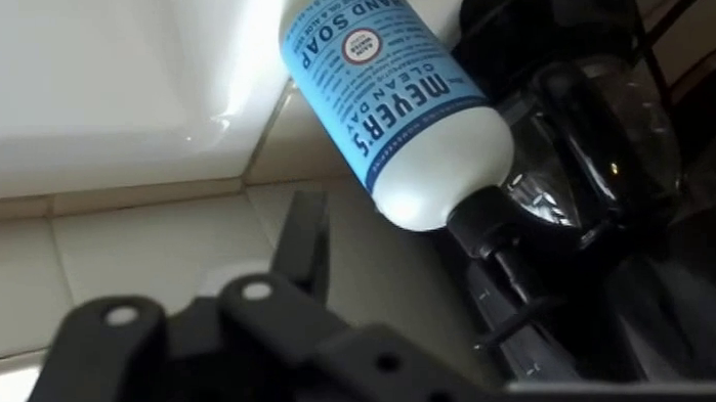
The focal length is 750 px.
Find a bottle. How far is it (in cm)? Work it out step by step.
Location: (389, 92)
Opposite edges: (330, 138), (447, 49)
Span in the image = sqrt((447 - 330)**2 + (138 - 49)**2) = 147 px
Real span ~ 6.4 cm
Distance from the camera = focal length * real span / span in the image = 750 * 6.4 / 147 = 32.7 cm
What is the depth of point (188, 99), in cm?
38.9
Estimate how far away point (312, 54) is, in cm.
33.7
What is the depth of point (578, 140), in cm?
34.9
